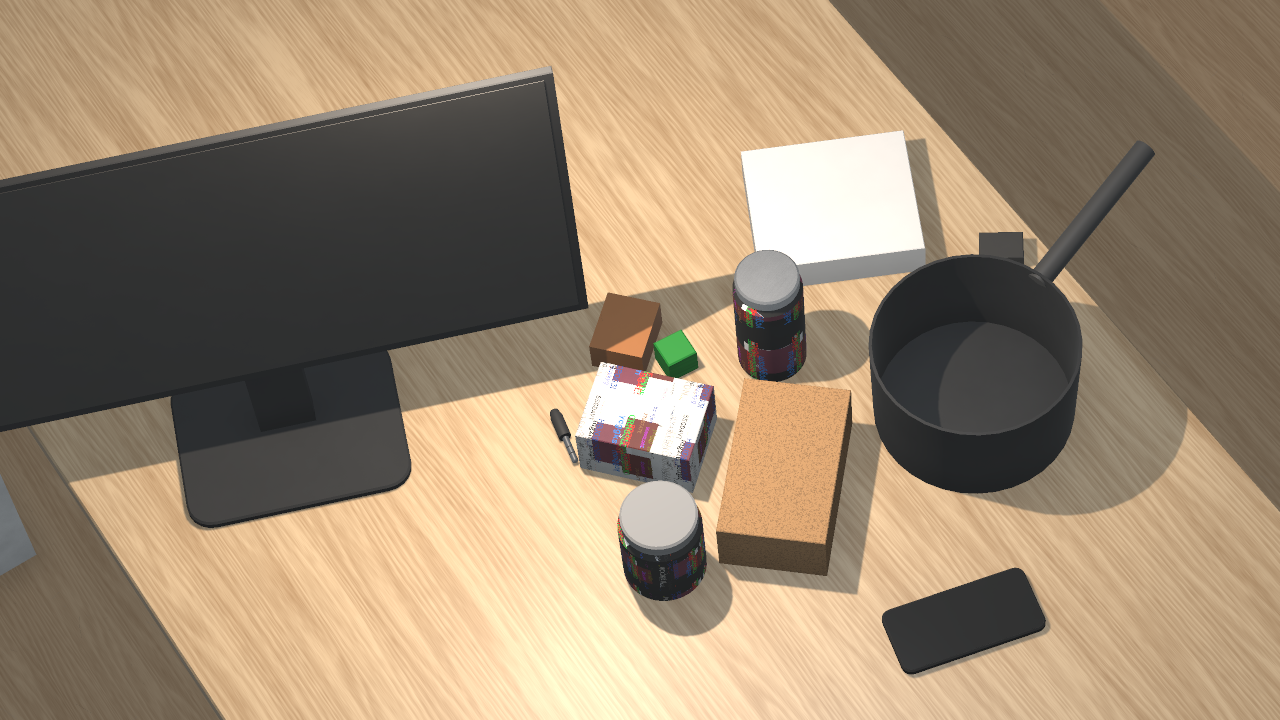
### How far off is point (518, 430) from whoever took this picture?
3.4m

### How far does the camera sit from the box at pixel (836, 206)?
3.5m

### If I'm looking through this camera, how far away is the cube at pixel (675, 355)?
3.4m

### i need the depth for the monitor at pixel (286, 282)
3.2m

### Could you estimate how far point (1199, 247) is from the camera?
4.6m

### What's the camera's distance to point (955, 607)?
3.3m

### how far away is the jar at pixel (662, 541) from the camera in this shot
3.3m

